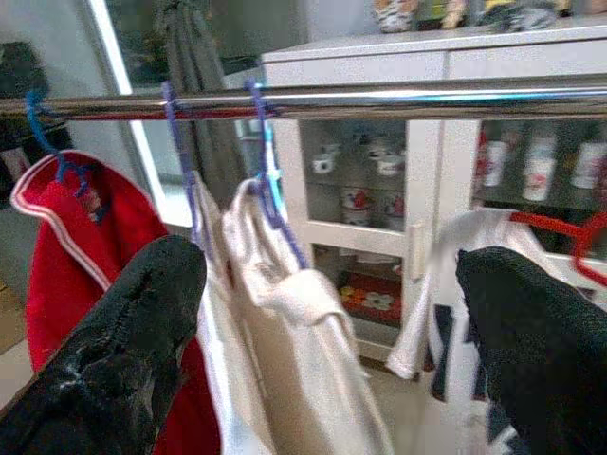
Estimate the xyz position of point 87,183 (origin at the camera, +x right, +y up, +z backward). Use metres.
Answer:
(-0.256, 0.048, -0.451)

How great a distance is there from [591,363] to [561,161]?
843 millimetres

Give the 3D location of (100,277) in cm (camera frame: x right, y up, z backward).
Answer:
(-21.4, -5.6, -40.1)

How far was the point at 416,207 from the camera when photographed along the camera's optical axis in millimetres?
846

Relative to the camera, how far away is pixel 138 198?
20.37 inches

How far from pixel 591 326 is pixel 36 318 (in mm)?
419

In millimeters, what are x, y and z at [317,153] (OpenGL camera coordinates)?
(33, 183, -992)

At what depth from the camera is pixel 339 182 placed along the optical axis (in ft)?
3.28

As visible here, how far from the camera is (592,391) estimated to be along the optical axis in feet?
0.20

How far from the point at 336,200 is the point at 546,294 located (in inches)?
39.10

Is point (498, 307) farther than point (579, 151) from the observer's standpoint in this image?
No

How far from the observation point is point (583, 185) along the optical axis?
73.8 cm

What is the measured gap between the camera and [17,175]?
1.357 feet

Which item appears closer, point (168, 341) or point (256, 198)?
point (168, 341)

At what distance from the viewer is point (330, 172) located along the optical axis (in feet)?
3.28

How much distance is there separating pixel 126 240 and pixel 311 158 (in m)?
0.57

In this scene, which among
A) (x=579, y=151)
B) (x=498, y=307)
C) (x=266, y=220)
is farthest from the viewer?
(x=579, y=151)

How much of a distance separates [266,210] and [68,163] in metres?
0.26

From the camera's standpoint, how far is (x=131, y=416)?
6.1 centimetres

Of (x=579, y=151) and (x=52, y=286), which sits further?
(x=579, y=151)

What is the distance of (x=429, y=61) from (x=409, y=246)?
1.330ft

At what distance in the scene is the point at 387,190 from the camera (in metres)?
0.93

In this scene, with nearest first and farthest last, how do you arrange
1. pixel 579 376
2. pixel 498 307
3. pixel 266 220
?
1. pixel 579 376
2. pixel 498 307
3. pixel 266 220
